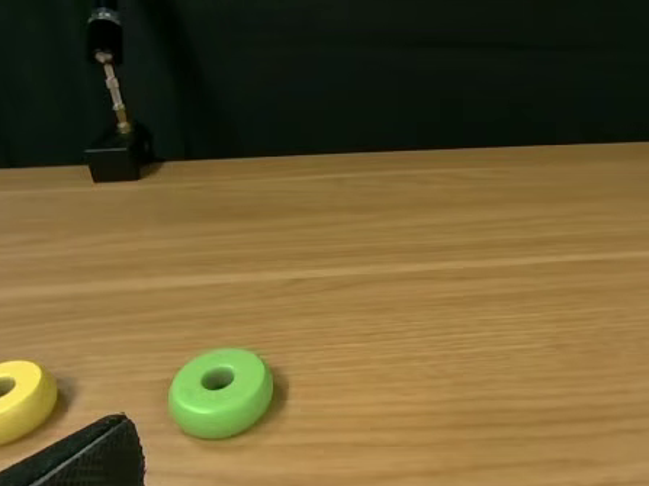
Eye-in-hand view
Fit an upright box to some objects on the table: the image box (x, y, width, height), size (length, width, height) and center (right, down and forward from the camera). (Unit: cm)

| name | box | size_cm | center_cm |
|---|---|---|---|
| green ring | [168, 348, 106, 92] | [5.0, 4.5, 2.1] | [-5.2, 8.2, 30.9] |

